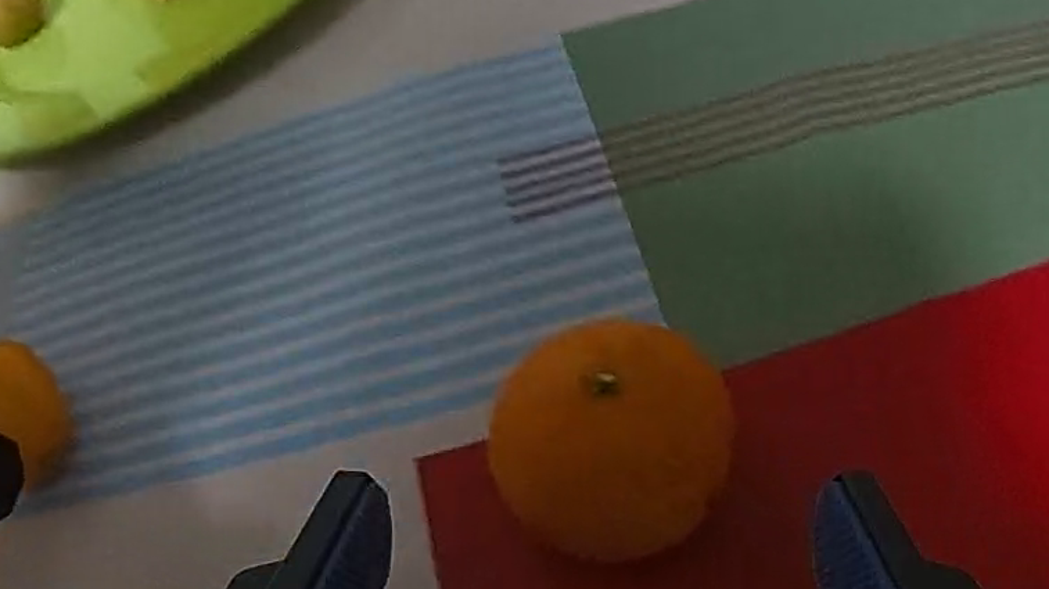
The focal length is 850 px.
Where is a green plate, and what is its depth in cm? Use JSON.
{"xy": [115, 43], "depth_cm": 25.3}
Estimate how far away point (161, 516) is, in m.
0.159
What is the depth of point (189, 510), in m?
0.159
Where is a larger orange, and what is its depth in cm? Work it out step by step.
Position in the image: (615, 426)
Endpoints: (490, 421), (730, 459)
Size in the image = √((730 − 490)² + (459 − 421)²) = 243 px
Actual size ≈ 3.9 cm
Depth = focal length × actual size / size in the image = 850 × 3.9 / 243 = 13.6 cm
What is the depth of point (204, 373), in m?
0.178
